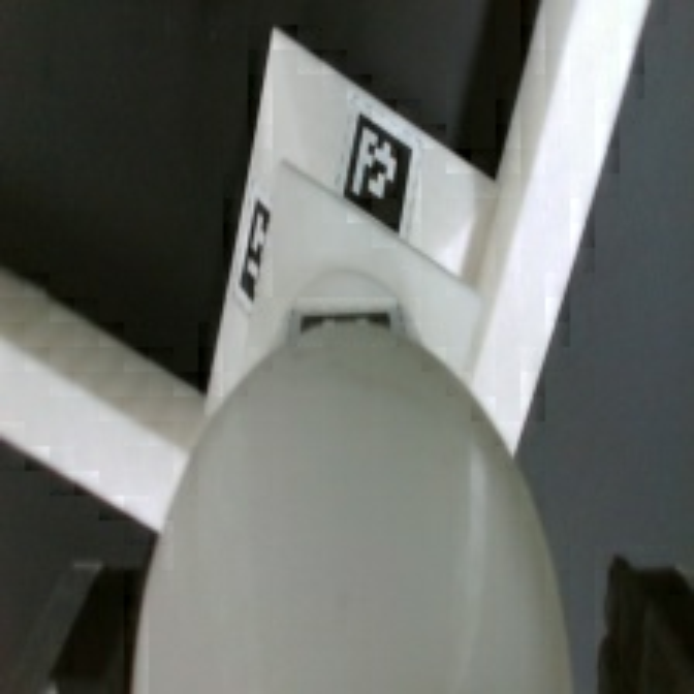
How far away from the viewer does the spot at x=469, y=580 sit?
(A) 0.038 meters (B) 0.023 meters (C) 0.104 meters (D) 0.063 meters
D

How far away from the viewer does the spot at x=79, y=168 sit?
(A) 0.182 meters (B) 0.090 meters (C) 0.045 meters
A

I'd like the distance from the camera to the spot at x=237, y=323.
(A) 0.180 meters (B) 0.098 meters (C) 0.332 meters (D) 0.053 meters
A

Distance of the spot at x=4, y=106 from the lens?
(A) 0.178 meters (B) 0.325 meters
A

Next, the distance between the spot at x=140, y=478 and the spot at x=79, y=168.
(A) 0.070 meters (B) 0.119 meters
A

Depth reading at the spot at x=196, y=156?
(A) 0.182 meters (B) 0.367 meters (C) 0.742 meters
A

